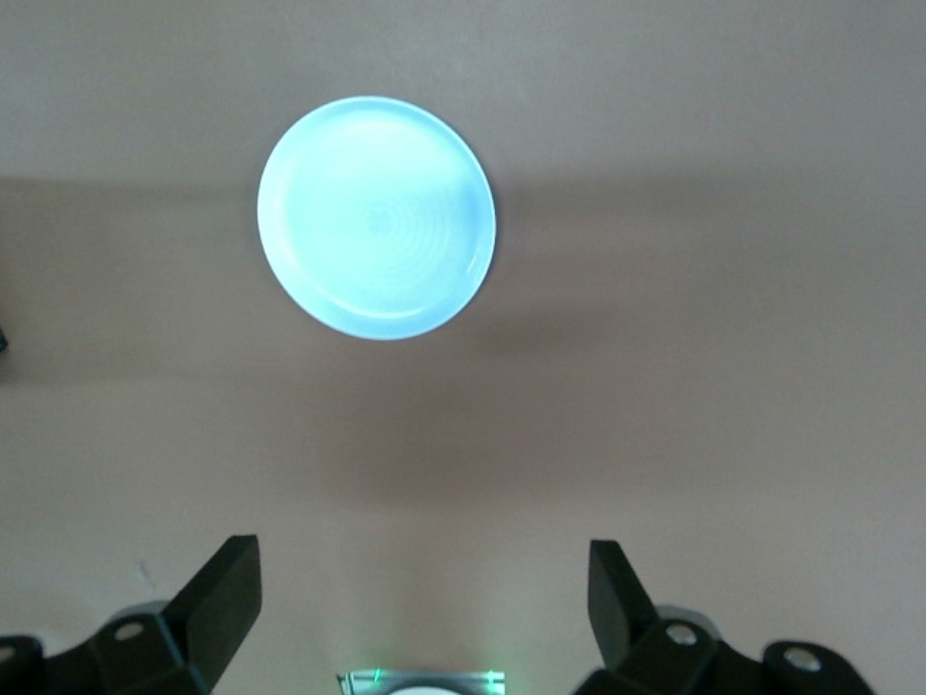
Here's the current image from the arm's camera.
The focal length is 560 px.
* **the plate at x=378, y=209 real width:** 184 mm
